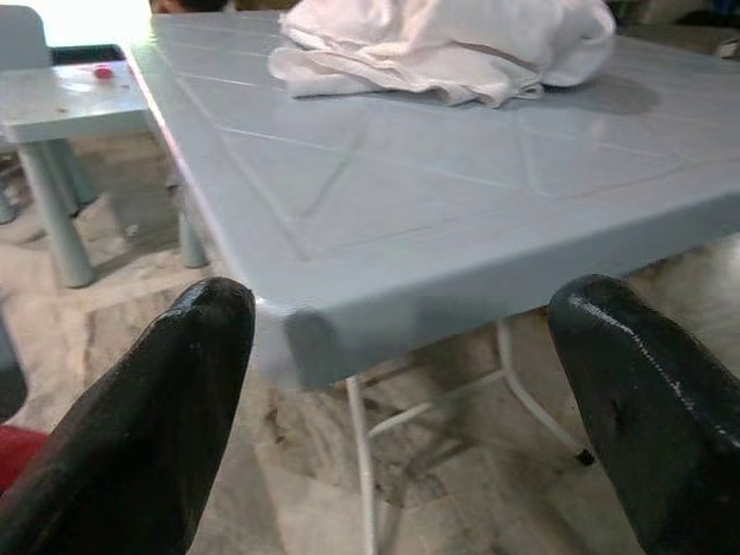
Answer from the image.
Operator: Find which of point [621, 183] and point [198, 356] lies farther from the camera.
Robot: point [621, 183]
Operator: Find which of point [378, 512] and point [348, 142] lies farther from the camera.
Robot: point [378, 512]
Operator: Find which of point [475, 167] and point [407, 57] lies farther from the camera.
Robot: point [407, 57]
Operator: Could you estimate how far point [281, 102] is from the camera? Write numbers in words.
Robot: three hundred seventy-two millimetres
Operator: Compute the norm of the vector from point [475, 167] to point [378, 512]. Write numbers in words.
Robot: seven hundred sixty-three millimetres
